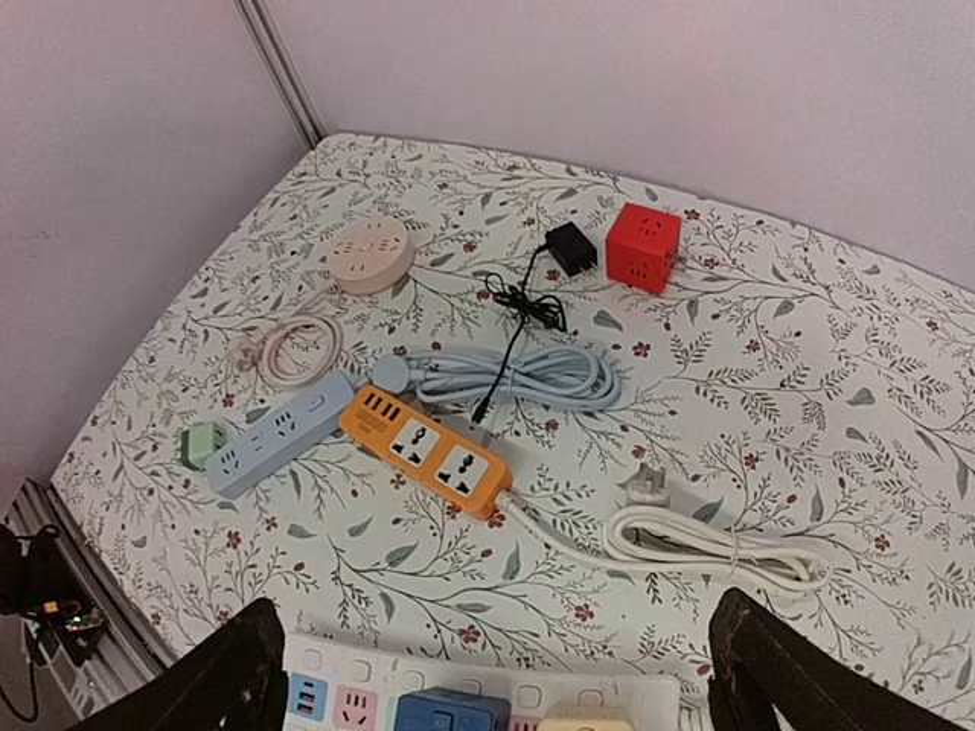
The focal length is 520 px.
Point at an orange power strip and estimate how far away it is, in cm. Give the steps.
Position in the image: (468, 475)
Edge pixels: (410, 476), (441, 425)
Apparent size = √((441 − 410)² + (476 − 425)²) = 60 px
Physical size ≈ 4.9 cm
Depth = focal length × physical size / apparent size = 520 × 4.9 / 60 = 42.5 cm
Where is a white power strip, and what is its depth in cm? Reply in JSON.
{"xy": [337, 678], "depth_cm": 32.8}
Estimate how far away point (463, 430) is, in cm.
45.7
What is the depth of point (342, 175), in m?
0.711
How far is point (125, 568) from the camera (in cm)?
43.9
